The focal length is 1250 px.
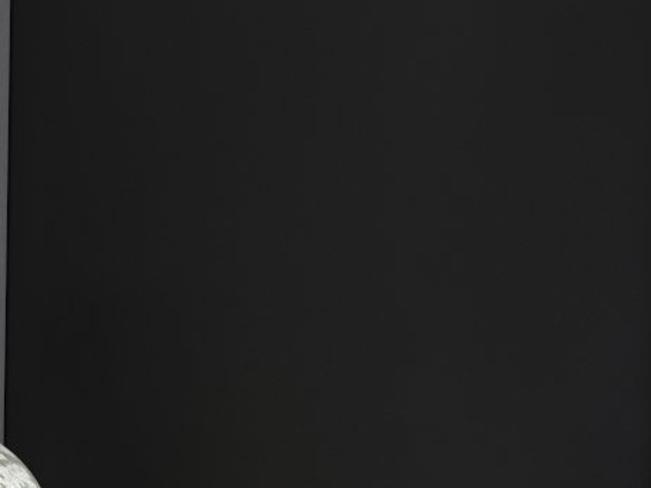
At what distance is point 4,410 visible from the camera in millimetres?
1812

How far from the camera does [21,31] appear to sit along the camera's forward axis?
184 centimetres

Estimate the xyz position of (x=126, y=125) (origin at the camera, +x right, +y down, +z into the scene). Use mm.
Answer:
(-285, -169, 1809)

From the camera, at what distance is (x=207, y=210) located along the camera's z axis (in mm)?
1788

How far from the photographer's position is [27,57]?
1.83 meters

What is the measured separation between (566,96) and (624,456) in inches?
19.3

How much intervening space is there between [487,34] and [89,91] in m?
0.56

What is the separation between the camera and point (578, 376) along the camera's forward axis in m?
1.71

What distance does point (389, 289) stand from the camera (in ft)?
5.74

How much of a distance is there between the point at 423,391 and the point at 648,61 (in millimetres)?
531

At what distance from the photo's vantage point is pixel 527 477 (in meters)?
1.71

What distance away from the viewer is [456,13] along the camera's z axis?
176 cm

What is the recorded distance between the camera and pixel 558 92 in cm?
174

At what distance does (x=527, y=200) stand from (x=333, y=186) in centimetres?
27

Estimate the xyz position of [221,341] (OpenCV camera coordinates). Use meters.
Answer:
(-0.15, 0.14, 1.78)

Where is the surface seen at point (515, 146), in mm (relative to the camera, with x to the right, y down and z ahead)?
(257, -130, 1739)

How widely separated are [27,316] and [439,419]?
61cm

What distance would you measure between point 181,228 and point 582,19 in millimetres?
615
